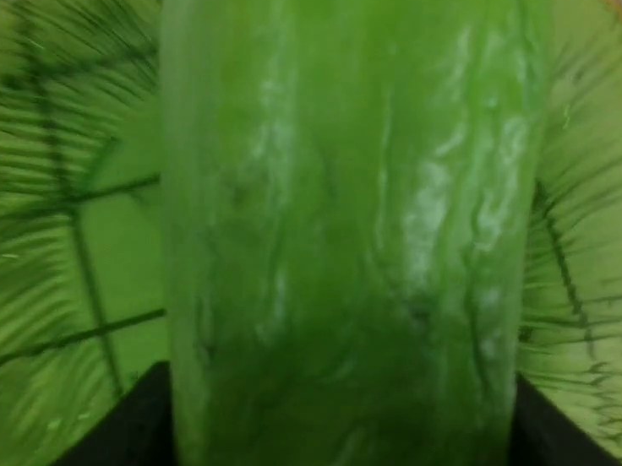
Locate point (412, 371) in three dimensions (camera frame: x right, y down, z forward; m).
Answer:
(0.011, 0.015, 0.083)

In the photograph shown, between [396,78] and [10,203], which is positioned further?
[10,203]

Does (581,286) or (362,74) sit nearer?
(362,74)

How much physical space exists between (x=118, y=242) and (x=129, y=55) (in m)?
0.059

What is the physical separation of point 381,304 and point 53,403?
0.559 ft

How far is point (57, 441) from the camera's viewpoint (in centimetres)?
22.4

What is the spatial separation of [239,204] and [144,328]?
159 mm

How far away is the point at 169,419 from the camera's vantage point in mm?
98

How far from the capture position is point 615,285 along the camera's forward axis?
231 millimetres

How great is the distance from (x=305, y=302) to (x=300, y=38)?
28 millimetres

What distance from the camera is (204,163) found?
0.275 feet

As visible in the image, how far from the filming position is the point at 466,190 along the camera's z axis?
0.082 meters

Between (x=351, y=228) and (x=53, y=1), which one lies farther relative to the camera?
(x=53, y=1)

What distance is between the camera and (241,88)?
0.266 ft

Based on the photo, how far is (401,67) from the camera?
3.17 inches

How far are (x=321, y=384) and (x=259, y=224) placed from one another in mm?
19

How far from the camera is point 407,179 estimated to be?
0.081 metres

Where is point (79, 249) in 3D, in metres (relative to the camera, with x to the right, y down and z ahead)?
(-0.070, 0.005, 0.231)

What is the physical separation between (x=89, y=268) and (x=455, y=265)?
6.68 inches

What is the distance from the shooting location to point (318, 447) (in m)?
0.083

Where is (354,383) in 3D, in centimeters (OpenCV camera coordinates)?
(0.5, 1.6, 8.2)
